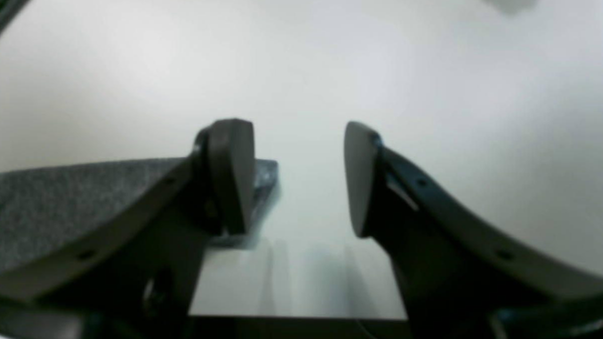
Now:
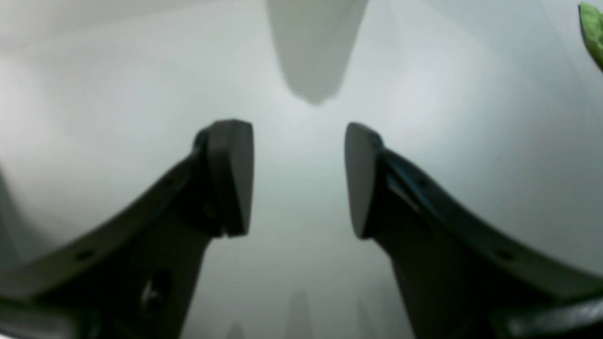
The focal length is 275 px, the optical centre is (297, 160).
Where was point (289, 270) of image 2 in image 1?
[465, 189]
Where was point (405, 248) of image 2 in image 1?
on the gripper
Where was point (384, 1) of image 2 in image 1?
out of view
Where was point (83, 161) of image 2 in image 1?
[267, 36]
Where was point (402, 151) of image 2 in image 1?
out of view
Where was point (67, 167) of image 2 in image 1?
[254, 40]
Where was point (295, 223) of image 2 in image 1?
[475, 141]
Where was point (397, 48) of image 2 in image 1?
out of view
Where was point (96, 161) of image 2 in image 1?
[279, 39]
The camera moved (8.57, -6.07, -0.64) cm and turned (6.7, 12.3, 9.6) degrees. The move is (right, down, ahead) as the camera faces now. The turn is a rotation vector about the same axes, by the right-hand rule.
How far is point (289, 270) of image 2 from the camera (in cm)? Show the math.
In image 1: (465, 189)
Lens distortion: small
With the camera's turn undone = (465, 189) rotated by (-6.7, -12.3, -9.6) degrees = (399, 196)
Disparity in x = 399 - 289 = 110 px
Pixels from centre = 399 - 297 = 102 px
Depth = (focal length × move right - pixels from centre × move ahead) / disparity = (275 × 8.57 - 102 × (-0.64)) / 110 = (2356.75 - (-65.28)) / 110 = 2422.03 / 110 = 22.0 cm
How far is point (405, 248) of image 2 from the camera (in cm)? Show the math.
In image 1: it moves with the camera, so can't triangulate
Estimated depth ≈ 7.6 cm
